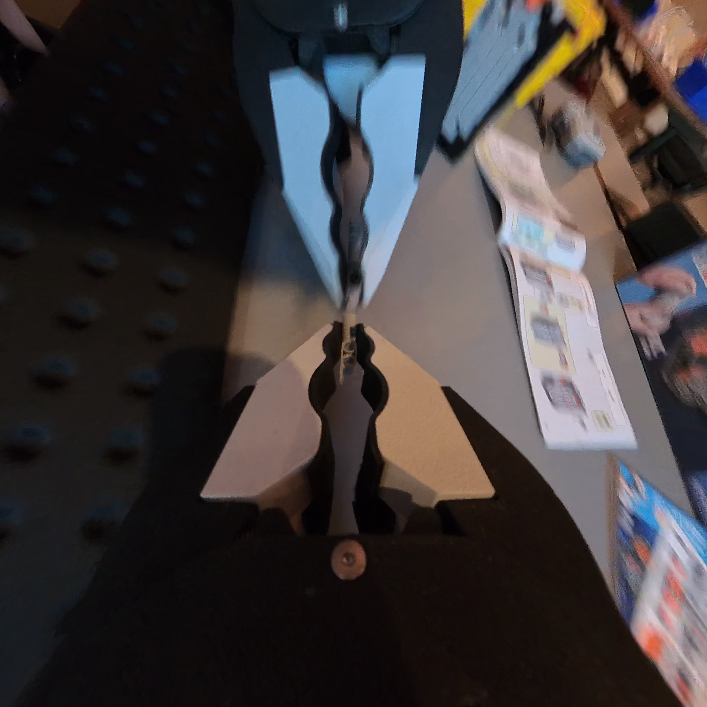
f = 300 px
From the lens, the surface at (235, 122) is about 0.16m away.
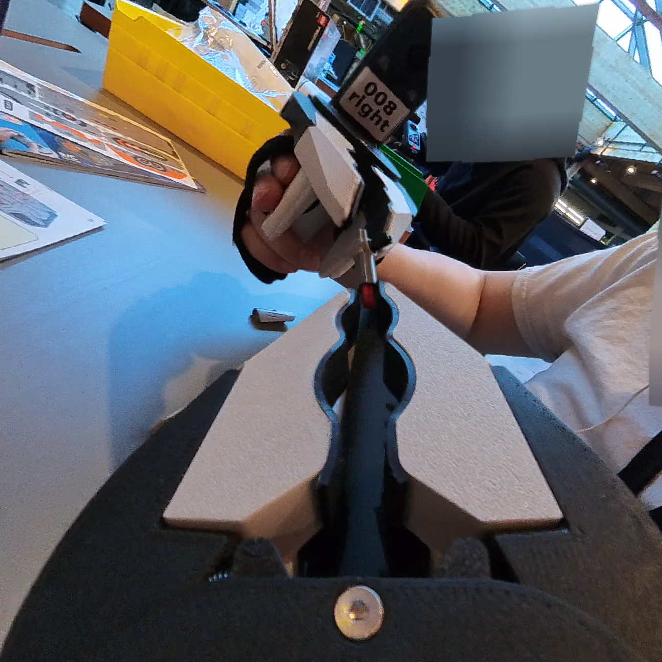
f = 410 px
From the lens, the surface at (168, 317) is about 0.28m away.
